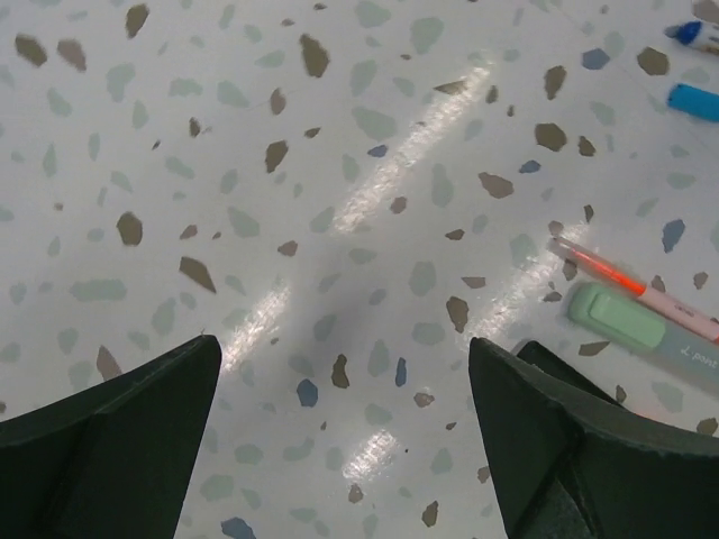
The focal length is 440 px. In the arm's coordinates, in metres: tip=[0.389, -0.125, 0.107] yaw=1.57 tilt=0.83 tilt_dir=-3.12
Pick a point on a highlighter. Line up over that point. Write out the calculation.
Highlighter: pixel (600, 309)
Going straight down, the gripper lands at: (354, 314)
Gap right in the picture ≈ 0.131 m
Gap up in the picture ≈ 0.004 m
Picture right, in the arm's axes = (cos(yaw), sin(yaw)) = (cos(1.57), sin(1.57)) = (0.001, 1.000)
Picture up, in the arm's axes = (-sin(yaw), cos(yaw)) = (-1.000, 0.001)
Move = gap right * picture right + gap up * picture up = 0.131 * (0.001, 1.000) + 0.004 * (-1.000, 0.001) = (-0.004, 0.131) m
Goal = tip + move = (0.389, -0.125) + (-0.004, 0.131) = (0.385, 0.006) m
Length of the move = sqrt((-0.004)^2 + 0.131^2) = 0.131 m
Lined up before moving (within 0.02 m)? 0.131 >= 0.02, so no
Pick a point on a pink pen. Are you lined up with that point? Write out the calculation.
Pink pen: pixel (660, 302)
Going straight down, the gripper lands at: (354, 314)
Gap right in the picture ≈ 0.168 m
Gap up in the picture ≈ 0.006 m
Picture right, in the arm's axes = (cos(yaw), sin(yaw)) = (cos(1.57), sin(1.57)) = (0.001, 1.000)
Picture up, in the arm's axes = (-sin(yaw), cos(yaw)) = (-1.000, 0.001)
Move = gap right * picture right + gap up * picture up = 0.168 * (0.001, 1.000) + 0.006 * (-1.000, 0.001) = (-0.006, 0.168) m
Goal = tip + move = (0.389, -0.125) + (-0.006, 0.168) = (0.383, 0.043) m
Length of the move = sqrt((-0.006)^2 + 0.168^2) = 0.168 m
Lined up (within 0.02 m)? 0.168 >= 0.02, so no
